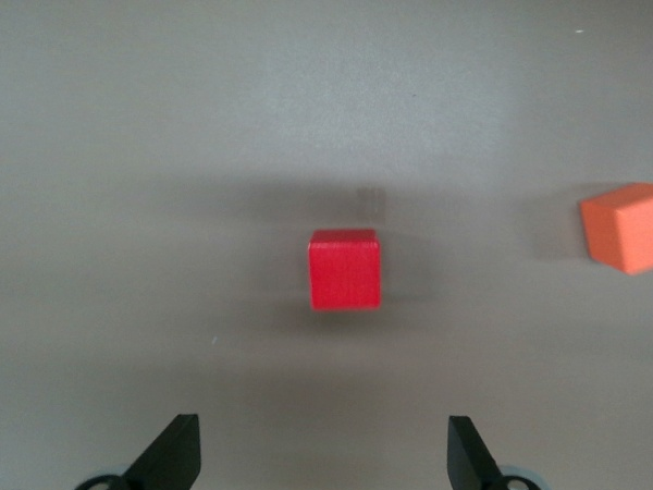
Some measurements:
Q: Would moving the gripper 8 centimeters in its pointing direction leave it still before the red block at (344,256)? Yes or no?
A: yes
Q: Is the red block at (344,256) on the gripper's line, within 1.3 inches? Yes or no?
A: no
